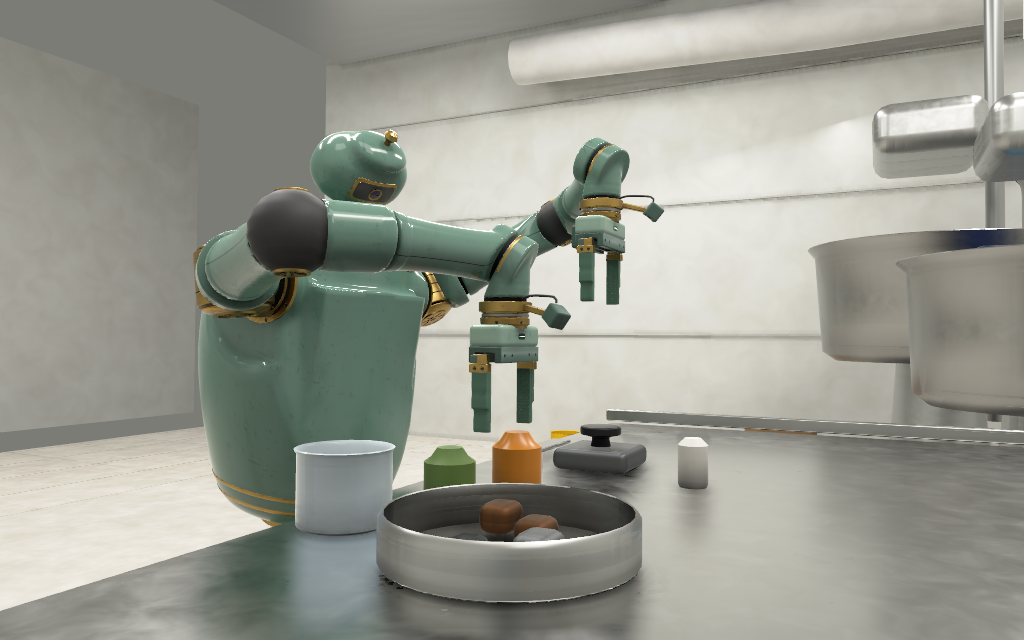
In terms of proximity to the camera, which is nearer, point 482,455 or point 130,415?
point 482,455

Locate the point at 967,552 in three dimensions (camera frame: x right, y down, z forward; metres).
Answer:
(0.473, 0.241, 0.770)

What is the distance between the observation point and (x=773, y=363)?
252.76 inches

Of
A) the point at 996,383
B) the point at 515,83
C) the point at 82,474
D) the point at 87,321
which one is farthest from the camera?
the point at 87,321

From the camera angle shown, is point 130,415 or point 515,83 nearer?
point 515,83

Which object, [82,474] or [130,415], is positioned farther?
[130,415]

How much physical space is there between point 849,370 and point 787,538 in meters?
5.89

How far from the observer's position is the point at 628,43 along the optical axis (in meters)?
6.44

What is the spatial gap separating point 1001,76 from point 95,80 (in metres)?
9.36

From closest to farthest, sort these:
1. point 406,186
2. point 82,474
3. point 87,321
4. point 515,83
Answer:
point 82,474
point 515,83
point 406,186
point 87,321

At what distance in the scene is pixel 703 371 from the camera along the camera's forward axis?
6.68 metres

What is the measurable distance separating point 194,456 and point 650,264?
445.7cm

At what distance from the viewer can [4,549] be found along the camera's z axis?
12.090ft

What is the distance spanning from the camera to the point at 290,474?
1.13 m

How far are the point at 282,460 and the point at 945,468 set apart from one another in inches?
43.44

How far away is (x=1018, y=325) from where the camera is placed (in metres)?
2.61

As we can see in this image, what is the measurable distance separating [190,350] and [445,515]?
10.41 meters

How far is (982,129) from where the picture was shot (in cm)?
304.7

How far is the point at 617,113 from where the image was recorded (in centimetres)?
710.5

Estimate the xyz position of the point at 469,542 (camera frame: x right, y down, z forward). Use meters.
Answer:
(-0.035, 0.184, 0.615)

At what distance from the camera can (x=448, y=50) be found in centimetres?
796.8

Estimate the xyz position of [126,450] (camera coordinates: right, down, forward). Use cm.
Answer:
(-356.5, 120.7, 686.5)

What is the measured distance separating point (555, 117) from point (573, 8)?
1.02 metres
